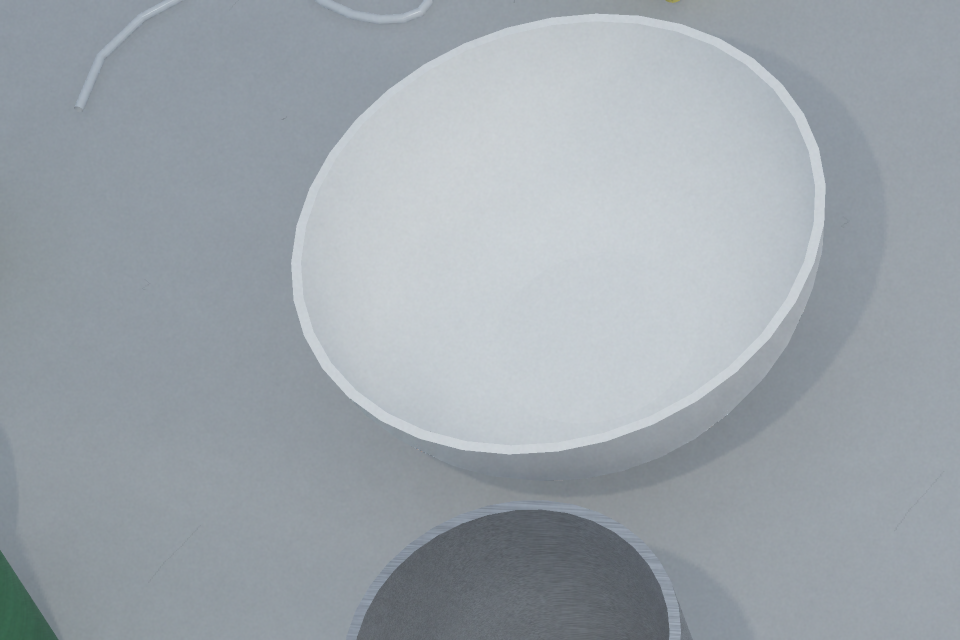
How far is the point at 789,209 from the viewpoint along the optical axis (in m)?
1.050

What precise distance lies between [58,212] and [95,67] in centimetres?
5.8

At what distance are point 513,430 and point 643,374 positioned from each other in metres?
0.042

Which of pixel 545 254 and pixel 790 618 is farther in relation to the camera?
pixel 545 254

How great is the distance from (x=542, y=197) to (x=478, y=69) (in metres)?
0.046

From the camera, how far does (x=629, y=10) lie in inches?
45.40

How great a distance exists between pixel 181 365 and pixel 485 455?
15.4 centimetres

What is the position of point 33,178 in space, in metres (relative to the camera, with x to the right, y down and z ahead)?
(-0.147, -0.047, 1.172)

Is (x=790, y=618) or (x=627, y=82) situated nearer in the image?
(x=790, y=618)

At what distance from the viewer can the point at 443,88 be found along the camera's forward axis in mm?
1083

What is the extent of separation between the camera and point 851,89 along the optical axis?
111.2 cm

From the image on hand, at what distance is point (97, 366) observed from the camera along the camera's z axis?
1119 millimetres

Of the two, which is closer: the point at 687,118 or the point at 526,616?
the point at 526,616

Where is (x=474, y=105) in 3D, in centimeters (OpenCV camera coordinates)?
(-0.2, -6.6, 108.9)

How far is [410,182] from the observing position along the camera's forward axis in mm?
1088

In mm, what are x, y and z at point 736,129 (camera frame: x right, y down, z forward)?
(77, -57, 1068)

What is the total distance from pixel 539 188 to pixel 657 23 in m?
0.068

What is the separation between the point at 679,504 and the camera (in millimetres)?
1037

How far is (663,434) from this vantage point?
99.0cm

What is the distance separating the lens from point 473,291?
1093 millimetres

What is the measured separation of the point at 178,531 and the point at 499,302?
4.73 inches
